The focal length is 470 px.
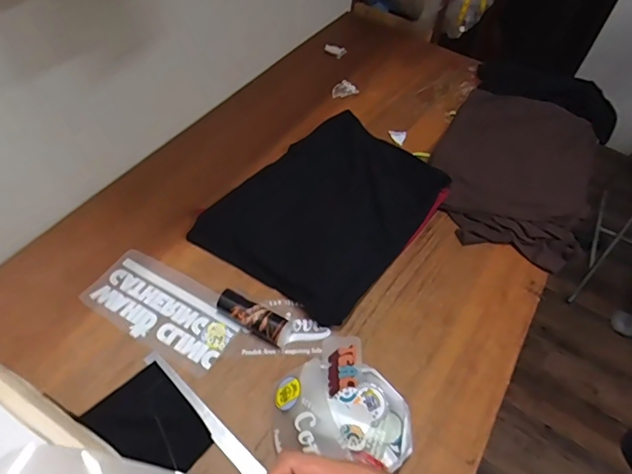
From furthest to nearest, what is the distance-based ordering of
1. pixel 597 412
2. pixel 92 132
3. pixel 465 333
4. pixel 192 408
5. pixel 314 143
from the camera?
pixel 597 412
pixel 314 143
pixel 92 132
pixel 465 333
pixel 192 408

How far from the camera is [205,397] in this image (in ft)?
2.50

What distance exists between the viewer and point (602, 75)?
2340 millimetres

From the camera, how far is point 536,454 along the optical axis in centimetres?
154.4

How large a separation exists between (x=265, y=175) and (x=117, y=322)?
455mm

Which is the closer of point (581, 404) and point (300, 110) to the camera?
point (300, 110)

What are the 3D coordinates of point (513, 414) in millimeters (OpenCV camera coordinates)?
(683, 612, 1617)

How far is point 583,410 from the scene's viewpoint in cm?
166.7

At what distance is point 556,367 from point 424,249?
45.00 inches

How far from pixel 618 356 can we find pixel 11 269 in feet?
6.76

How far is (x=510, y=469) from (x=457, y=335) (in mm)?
900

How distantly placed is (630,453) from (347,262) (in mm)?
695

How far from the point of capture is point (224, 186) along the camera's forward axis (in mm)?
1016

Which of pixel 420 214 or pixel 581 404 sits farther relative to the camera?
pixel 581 404

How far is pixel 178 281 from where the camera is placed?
900 mm

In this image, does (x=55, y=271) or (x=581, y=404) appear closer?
(x=55, y=271)

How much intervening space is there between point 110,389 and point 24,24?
0.65m

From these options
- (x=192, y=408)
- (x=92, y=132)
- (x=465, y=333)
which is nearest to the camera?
(x=192, y=408)

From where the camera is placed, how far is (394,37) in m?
1.53

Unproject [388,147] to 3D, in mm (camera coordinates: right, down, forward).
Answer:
(179, -223, 1162)

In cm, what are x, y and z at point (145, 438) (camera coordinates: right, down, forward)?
(-25.6, 30.1, 70.0)

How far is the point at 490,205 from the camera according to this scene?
1.06m

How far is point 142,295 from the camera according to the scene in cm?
86.8
